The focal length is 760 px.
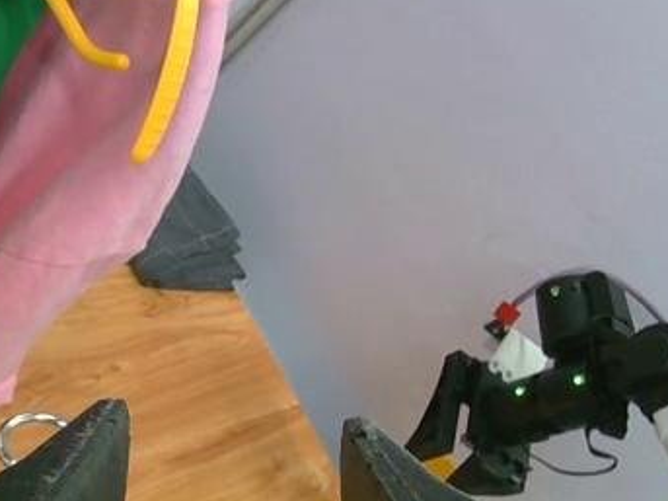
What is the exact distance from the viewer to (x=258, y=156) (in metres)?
1.03

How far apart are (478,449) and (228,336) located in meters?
0.36

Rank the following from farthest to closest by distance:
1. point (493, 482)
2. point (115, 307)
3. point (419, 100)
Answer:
point (419, 100) > point (115, 307) > point (493, 482)

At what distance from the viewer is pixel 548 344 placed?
2.218 feet

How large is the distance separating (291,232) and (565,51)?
1.264ft

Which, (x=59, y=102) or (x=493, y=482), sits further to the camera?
(x=493, y=482)

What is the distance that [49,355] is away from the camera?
0.70m

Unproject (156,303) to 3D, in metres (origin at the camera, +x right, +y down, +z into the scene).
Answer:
(-0.205, 0.060, 0.861)

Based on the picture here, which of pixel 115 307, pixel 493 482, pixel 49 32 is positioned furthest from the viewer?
pixel 115 307

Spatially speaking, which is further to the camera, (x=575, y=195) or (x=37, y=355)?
(x=575, y=195)

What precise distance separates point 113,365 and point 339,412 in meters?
0.35

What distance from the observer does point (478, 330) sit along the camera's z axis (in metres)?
0.90

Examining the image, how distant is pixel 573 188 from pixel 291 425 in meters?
0.42

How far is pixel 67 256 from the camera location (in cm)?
32.6

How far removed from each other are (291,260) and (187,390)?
26.5 cm

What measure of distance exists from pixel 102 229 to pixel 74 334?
0.45 metres

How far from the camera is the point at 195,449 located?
0.78 meters

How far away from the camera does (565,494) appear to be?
87.2cm

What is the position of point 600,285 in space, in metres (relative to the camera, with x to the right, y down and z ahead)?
(0.223, 0.031, 0.676)

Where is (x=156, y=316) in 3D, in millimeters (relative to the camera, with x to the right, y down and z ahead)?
(-202, 75, 847)

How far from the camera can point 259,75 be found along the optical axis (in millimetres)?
1026

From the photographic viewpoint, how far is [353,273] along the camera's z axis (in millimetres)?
976

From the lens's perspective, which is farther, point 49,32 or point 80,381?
point 80,381
